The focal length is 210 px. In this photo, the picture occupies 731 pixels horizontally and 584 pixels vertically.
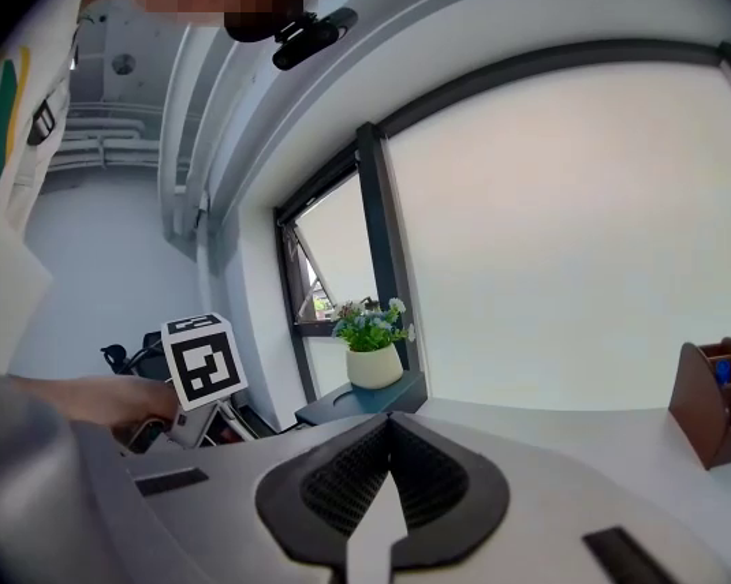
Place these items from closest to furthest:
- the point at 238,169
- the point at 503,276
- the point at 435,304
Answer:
1. the point at 503,276
2. the point at 435,304
3. the point at 238,169

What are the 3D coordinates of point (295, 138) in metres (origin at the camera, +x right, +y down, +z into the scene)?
(-0.325, -0.696, 0.824)

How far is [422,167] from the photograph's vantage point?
0.75 m

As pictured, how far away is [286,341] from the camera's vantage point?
138.2 centimetres

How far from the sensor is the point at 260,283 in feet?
4.33

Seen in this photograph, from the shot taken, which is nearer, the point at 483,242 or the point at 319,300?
the point at 483,242

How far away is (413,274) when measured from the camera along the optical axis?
2.659 feet

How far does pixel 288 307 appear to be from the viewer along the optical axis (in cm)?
142.2

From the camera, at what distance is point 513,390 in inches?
22.24

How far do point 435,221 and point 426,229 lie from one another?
44 millimetres

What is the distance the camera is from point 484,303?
63.3cm

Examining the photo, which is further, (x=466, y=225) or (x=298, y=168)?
(x=298, y=168)

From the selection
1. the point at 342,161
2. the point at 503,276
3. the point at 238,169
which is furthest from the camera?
the point at 238,169

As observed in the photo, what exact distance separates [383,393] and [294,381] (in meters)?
1.22

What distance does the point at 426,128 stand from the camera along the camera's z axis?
71.5cm

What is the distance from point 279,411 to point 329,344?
60.1 centimetres

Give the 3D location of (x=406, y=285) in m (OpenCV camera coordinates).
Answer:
(0.160, -0.025, 0.800)

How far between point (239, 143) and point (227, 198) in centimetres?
62.1

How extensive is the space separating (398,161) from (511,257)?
0.61 meters

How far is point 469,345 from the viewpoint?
67.6 cm

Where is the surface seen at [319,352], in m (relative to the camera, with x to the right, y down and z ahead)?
(-0.319, 0.406, 1.352)

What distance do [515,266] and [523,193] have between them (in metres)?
0.24

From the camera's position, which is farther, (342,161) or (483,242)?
(342,161)
